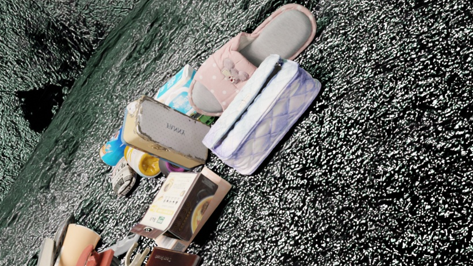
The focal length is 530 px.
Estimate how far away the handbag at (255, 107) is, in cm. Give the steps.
Edges: (299, 65), (220, 160)
Real size ≈ 19.7 cm
Apparent size = √((299 − 220)² + (160 − 65)²) = 124 px
Depth = focal length × real size / apparent size = 530 × 19.7 / 124 = 84.2 cm
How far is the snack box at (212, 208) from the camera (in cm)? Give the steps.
Edges: (219, 175), (168, 249)
Real size ≈ 15.0 cm
Apparent size = √((219 − 168)² + (249 − 175)²) = 90 px
Depth = focal length × real size / apparent size = 530 × 15.0 / 90 = 88.3 cm
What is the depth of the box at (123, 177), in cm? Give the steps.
Edges: (113, 166), (130, 190)
Real size ≈ 7.2 cm
Apparent size = √((130 − 113)² + (190 − 166)²) = 29 px
Depth = focal length × real size / apparent size = 530 × 7.2 / 29 = 131.6 cm
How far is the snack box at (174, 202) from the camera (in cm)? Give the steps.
Edges: (198, 172), (152, 238)
Real size ≈ 12.9 cm
Apparent size = √((198 − 152)² + (238 − 172)²) = 80 px
Depth = focal length × real size / apparent size = 530 × 12.9 / 80 = 85.5 cm
